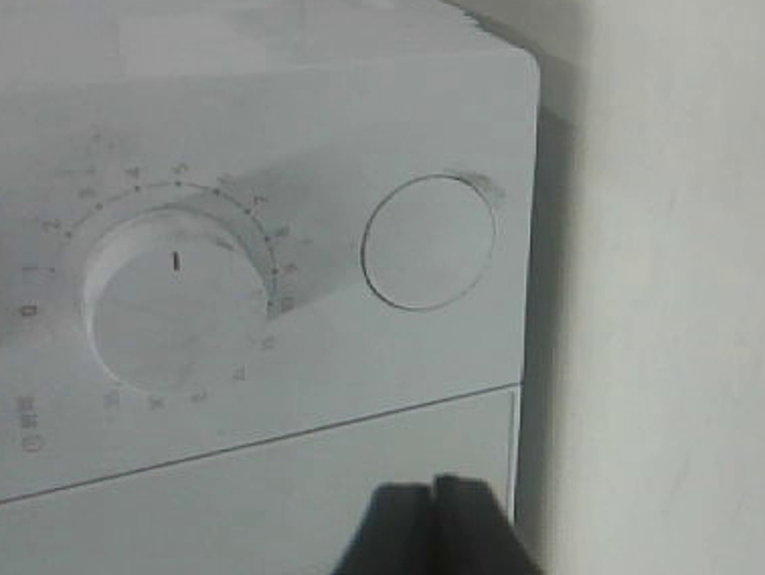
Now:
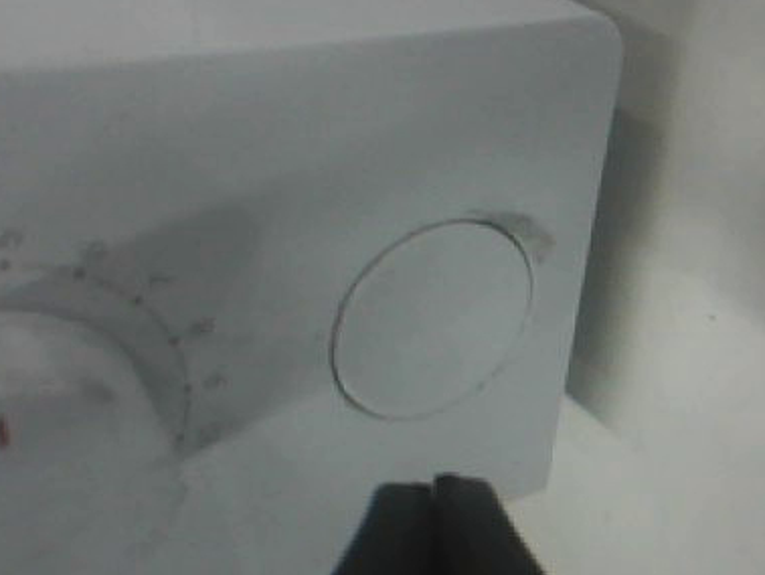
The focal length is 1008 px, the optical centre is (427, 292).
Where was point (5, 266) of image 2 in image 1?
[178, 183]
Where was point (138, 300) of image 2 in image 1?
[247, 210]
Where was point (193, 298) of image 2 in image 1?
[278, 212]
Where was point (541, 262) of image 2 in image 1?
[498, 209]
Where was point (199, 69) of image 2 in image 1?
[281, 78]
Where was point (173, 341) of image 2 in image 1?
[266, 237]
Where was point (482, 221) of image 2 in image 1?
[455, 177]
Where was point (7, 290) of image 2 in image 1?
[178, 197]
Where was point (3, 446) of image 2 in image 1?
[176, 269]
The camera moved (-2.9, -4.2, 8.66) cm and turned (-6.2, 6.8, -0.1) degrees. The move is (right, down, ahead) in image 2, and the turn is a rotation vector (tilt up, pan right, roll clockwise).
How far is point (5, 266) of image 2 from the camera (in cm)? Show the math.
Match in image 1: (178, 183)
Lens distortion: small
With the camera's turn undone = (178, 183) rotated by (6.2, -6.8, 0.1) degrees = (41, 64)
Parallax in y = 64 - 266 = -202 px
Pixels from centre = 64 - 292 = -228 px
Depth = (focal length * move down - pixels from centre * move ahead) / parallax = (1008 * (-4.2) - (-228) * 8.66) / (-202) = (-4233.6 - (-1974.48)) / (-202) = -2259.12 / (-202) = 11.2 cm
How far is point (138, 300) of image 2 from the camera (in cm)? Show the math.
Match in image 1: (247, 210)
Lens distortion: small
With the camera's turn undone = (247, 210) rotated by (6.2, -6.8, 0.1) degrees = (117, 94)
Parallax in y = 94 - 300 = -206 px
Pixels from centre = 94 - 292 = -198 px
Depth = (focal length * move down - pixels from centre * move ahead) / parallax = (1008 * (-4.2) - (-198) * 8.66) / (-206) = (-4233.6 - (-1714.68)) / (-206) = -2518.92 / (-206) = 12.2 cm
